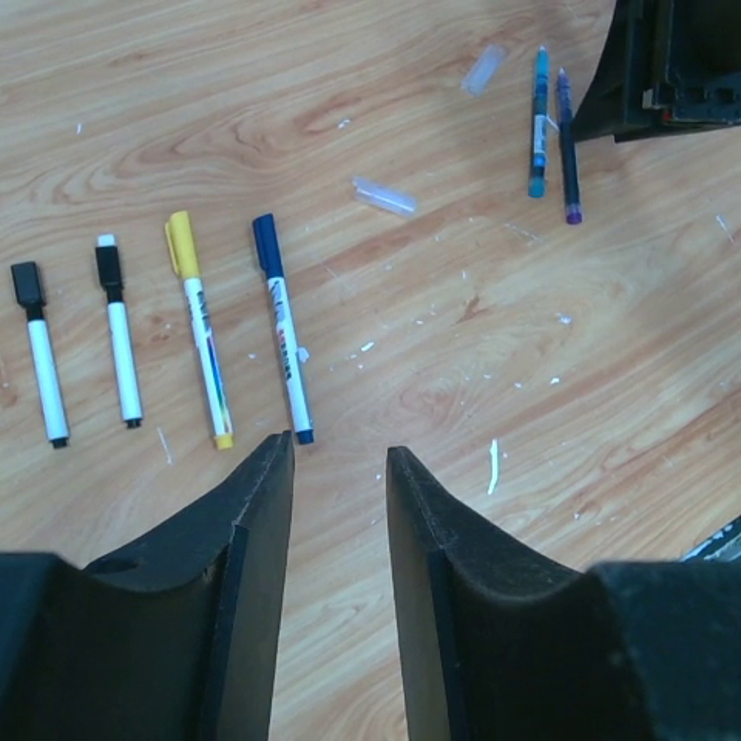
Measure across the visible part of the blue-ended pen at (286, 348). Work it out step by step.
Actual size: about 13.7 cm
Edge pixels: (262, 217), (305, 443)
Apparent size = sqrt((305 - 262)^2 + (443 - 217)^2) = 230 px
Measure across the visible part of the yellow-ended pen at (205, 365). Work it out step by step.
Actual size: about 14.0 cm
Edge pixels: (175, 214), (223, 448)
Apparent size = sqrt((223 - 175)^2 + (448 - 214)^2) = 239 px
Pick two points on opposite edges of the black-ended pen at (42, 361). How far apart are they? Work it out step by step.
Actual size: about 10.3 cm
Edge pixels: (24, 262), (58, 447)
Apparent size = sqrt((58 - 24)^2 + (447 - 262)^2) = 188 px
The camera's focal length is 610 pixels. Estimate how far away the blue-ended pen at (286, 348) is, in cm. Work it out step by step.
Depth = focal length * actual size / apparent size = 610 * 13.7 / 230 = 36.3 cm
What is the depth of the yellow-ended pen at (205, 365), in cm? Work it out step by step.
Depth = focal length * actual size / apparent size = 610 * 14.0 / 239 = 35.7 cm
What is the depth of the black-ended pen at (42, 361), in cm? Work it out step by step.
Depth = focal length * actual size / apparent size = 610 * 10.3 / 188 = 33.4 cm
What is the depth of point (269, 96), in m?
0.391
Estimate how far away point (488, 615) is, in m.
0.043
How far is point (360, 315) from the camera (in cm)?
37.3
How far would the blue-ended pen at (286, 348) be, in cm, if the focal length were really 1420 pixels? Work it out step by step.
Depth = focal length * actual size / apparent size = 1420 * 13.7 / 230 = 84.6 cm
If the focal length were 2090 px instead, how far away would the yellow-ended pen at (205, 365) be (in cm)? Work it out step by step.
Depth = focal length * actual size / apparent size = 2090 * 14.0 / 239 = 122.4 cm
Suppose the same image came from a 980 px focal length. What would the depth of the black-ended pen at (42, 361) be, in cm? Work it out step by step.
Depth = focal length * actual size / apparent size = 980 * 10.3 / 188 = 53.7 cm
